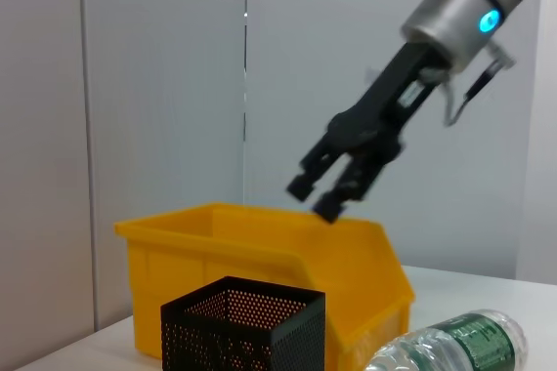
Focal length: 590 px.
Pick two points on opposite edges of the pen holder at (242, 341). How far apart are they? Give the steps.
True size ≈ 9.5 cm
Edge pixels: (163, 363), (323, 363)
Apparent size = 323 - 163 = 160 px
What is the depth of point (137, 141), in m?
0.63
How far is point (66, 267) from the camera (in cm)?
55.0
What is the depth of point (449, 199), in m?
0.81
